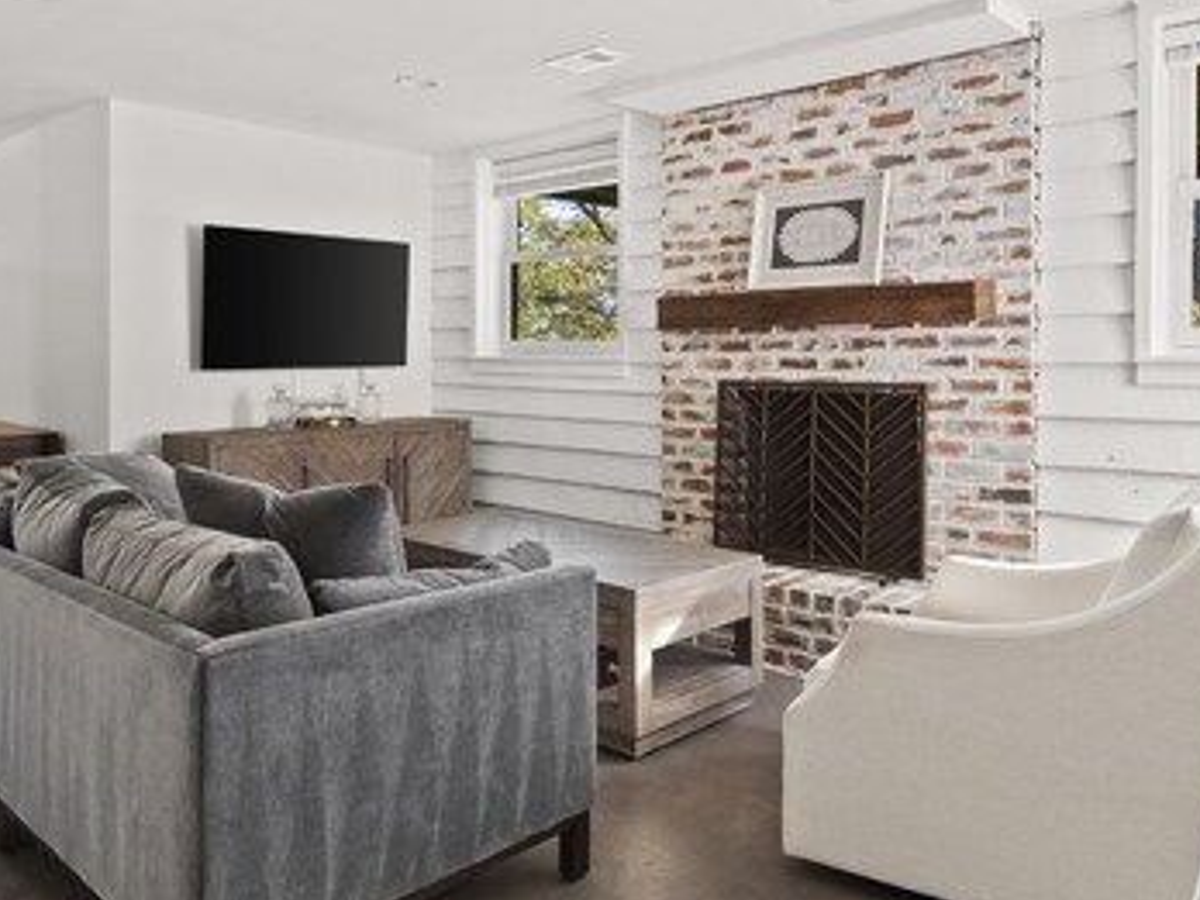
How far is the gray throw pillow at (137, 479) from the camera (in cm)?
321.0
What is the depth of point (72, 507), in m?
2.637
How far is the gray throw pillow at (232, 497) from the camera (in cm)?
278.1
